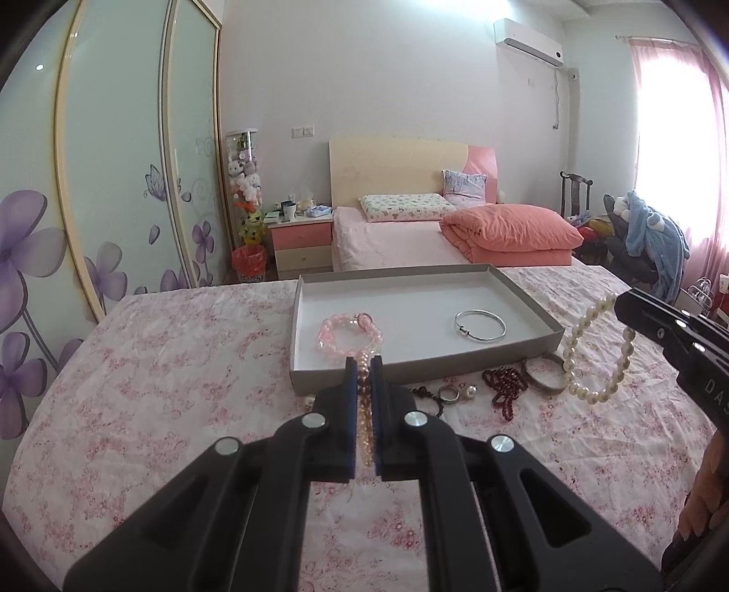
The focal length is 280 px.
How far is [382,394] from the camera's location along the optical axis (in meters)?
0.090

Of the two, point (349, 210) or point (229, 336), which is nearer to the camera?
point (229, 336)

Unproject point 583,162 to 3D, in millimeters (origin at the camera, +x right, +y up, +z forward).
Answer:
(2354, 1446, 2033)

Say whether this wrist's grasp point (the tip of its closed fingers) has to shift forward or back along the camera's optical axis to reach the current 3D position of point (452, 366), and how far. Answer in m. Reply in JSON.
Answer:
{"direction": "forward", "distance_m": 0.136}

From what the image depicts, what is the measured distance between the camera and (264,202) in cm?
208.2

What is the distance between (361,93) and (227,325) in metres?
2.175

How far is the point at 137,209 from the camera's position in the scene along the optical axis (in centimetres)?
88.9

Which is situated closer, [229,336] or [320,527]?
[320,527]

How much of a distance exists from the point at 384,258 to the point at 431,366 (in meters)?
1.078

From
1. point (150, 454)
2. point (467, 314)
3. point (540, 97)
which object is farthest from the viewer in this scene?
point (540, 97)

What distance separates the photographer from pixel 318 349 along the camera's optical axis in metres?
0.317

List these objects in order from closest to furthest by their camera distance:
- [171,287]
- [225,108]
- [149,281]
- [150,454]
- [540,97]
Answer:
[150,454]
[149,281]
[171,287]
[225,108]
[540,97]

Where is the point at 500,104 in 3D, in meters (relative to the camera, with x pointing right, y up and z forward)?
(1.272, 1.787, 1.912)

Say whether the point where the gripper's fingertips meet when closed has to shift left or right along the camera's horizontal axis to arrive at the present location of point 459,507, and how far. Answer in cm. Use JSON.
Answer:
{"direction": "right", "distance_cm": 1.9}

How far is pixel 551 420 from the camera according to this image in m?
0.211

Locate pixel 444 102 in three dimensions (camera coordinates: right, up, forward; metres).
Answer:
(0.685, 1.651, 1.876)

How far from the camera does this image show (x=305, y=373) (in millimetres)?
244

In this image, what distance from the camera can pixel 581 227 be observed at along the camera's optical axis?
1.764 m

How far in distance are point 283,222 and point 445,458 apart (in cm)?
197.8

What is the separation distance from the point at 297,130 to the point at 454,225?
140.1 cm

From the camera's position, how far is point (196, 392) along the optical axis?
0.825 feet

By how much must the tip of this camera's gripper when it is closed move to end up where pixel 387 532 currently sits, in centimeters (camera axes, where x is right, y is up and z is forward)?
(1.7, -12.9, 1.3)

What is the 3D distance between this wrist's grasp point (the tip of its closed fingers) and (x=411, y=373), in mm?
144

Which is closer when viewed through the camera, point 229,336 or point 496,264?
point 229,336

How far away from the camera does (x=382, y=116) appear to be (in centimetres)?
189.3

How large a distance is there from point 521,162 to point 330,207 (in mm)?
1939

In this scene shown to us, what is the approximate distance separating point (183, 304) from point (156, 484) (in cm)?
32.6
